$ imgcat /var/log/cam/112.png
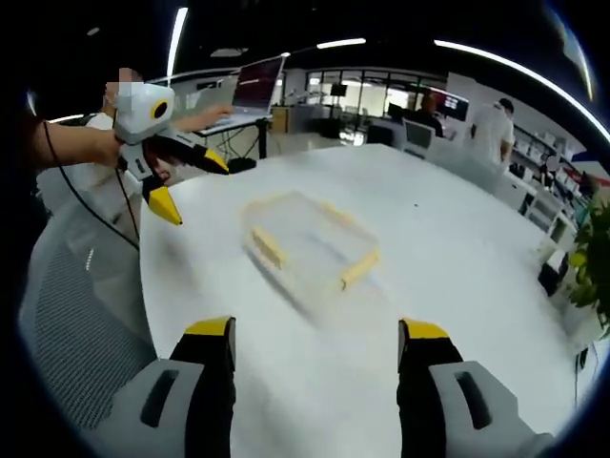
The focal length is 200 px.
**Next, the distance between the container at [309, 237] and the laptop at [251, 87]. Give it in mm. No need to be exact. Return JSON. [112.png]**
{"value_mm": 716}

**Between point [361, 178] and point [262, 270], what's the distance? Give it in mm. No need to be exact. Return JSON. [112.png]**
{"value_mm": 422}

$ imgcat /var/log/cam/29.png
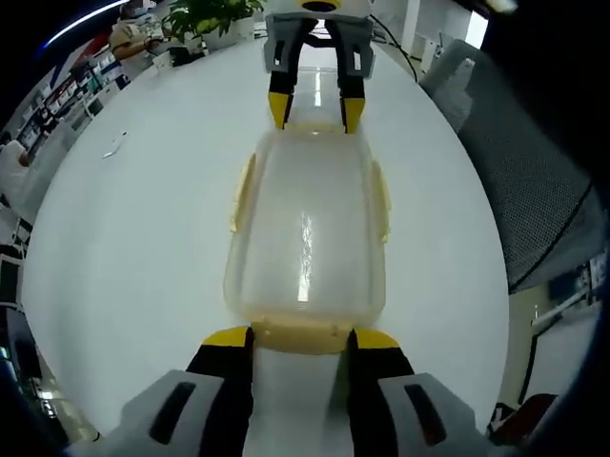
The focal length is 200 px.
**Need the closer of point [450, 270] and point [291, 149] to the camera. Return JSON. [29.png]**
{"value": "point [450, 270]"}

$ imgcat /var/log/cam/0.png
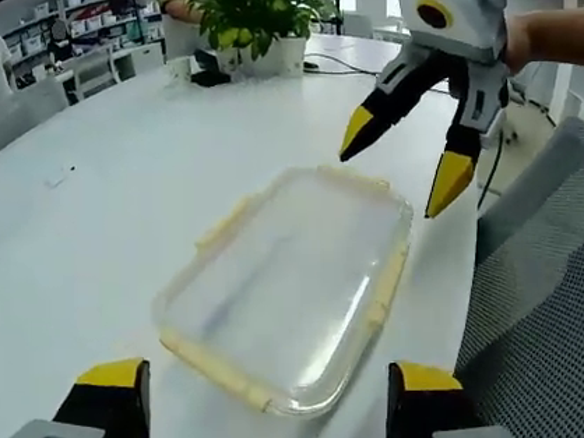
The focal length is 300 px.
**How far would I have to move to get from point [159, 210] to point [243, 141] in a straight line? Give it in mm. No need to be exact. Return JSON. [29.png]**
{"value_mm": 113}

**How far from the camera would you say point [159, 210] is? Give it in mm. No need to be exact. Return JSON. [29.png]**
{"value_mm": 163}

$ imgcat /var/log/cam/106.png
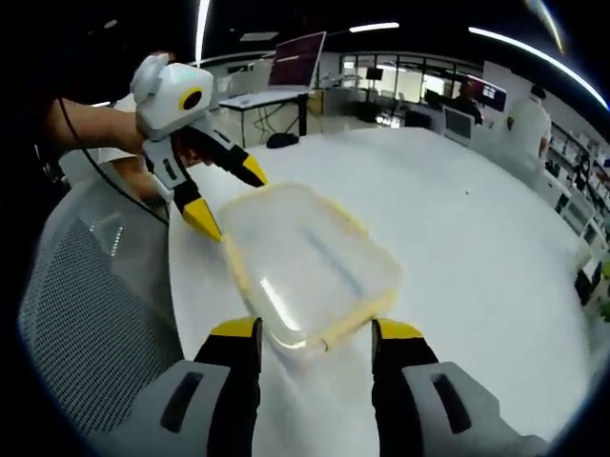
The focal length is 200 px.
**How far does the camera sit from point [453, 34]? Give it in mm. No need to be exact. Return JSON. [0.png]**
{"value_mm": 152}

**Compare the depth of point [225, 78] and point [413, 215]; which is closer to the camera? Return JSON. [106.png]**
{"value": "point [413, 215]"}

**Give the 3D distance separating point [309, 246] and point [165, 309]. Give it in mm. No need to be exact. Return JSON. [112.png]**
{"value_mm": 239}

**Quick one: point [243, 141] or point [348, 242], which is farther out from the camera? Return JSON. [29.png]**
{"value": "point [243, 141]"}

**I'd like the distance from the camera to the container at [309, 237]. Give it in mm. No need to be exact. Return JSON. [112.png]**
{"value_mm": 336}

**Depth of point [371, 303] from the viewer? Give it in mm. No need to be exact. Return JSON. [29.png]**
{"value_mm": 129}

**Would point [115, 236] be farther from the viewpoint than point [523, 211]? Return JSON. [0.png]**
{"value": true}

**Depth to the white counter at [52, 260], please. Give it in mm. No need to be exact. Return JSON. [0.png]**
{"value_mm": 250}

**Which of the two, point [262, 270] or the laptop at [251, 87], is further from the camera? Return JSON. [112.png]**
{"value": "laptop at [251, 87]"}

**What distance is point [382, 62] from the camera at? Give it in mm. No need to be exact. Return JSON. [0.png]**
{"value_mm": 947}

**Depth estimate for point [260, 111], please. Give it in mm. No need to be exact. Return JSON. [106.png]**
{"value_mm": 856}

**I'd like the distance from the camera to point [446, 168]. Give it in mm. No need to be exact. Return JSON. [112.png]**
{"value_mm": 854}

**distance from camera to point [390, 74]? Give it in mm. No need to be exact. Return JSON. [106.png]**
{"value_mm": 3565}

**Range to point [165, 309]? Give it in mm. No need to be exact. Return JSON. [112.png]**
{"value_mm": 201}

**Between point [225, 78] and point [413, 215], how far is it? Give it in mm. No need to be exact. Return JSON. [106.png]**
{"value_mm": 5936}

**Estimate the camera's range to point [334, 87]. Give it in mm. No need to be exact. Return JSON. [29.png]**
{"value_mm": 248}

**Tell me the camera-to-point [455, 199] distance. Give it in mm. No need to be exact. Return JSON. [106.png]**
{"value_mm": 345}

